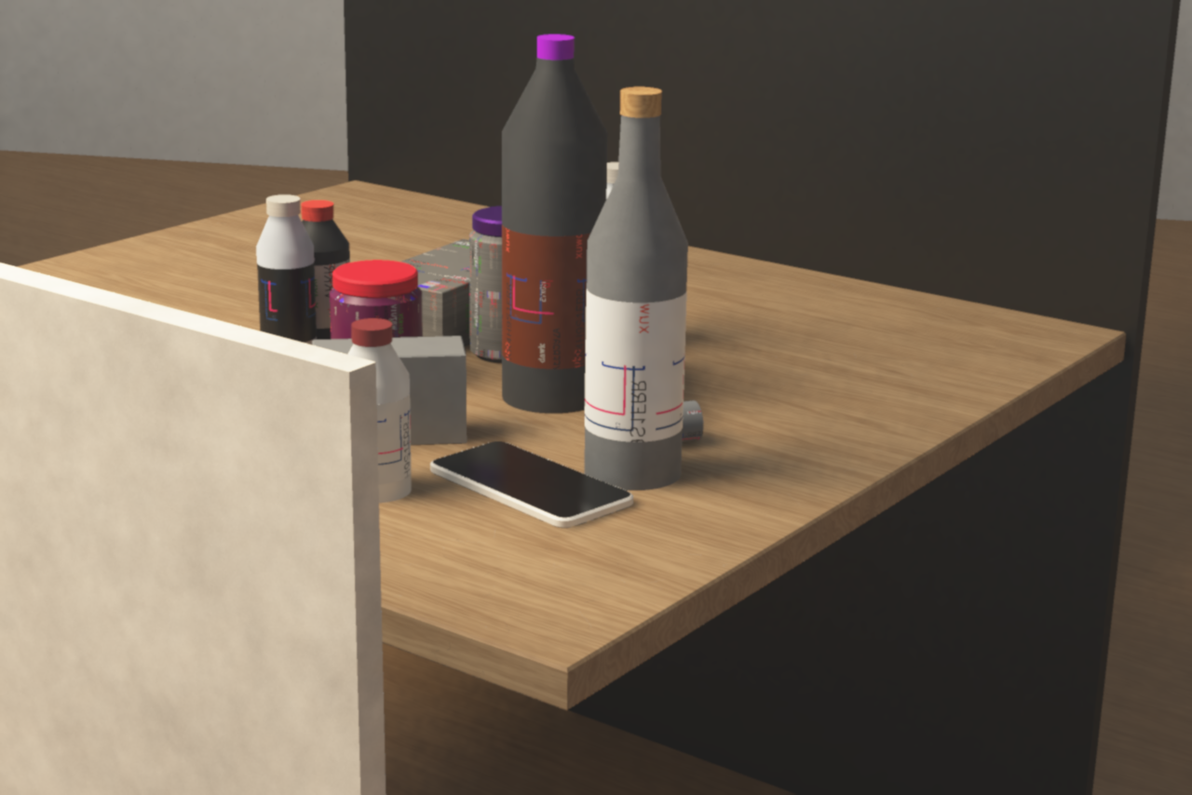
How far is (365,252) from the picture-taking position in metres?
2.161

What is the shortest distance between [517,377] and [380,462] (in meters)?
0.234

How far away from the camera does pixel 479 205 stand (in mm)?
2373

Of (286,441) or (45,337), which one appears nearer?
(286,441)

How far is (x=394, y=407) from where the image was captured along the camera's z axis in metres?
1.469

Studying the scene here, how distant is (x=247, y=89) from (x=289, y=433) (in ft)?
14.623

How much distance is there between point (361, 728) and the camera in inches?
41.87

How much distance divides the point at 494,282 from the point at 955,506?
60.6 cm

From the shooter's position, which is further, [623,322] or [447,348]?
[447,348]

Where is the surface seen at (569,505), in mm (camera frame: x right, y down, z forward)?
(-20, 80, 1467)

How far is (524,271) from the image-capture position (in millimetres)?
1646

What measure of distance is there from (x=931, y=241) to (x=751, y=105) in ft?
0.817

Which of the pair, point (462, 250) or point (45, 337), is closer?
point (45, 337)

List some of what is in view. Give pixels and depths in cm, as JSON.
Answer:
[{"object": "phone", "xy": [532, 484], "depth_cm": 150.6}]

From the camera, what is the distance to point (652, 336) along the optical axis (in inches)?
58.26

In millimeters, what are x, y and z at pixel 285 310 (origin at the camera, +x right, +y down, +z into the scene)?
(-280, -79, 1790)

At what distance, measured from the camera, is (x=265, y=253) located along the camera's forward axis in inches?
69.96

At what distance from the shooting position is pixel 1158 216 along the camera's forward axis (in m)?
4.983
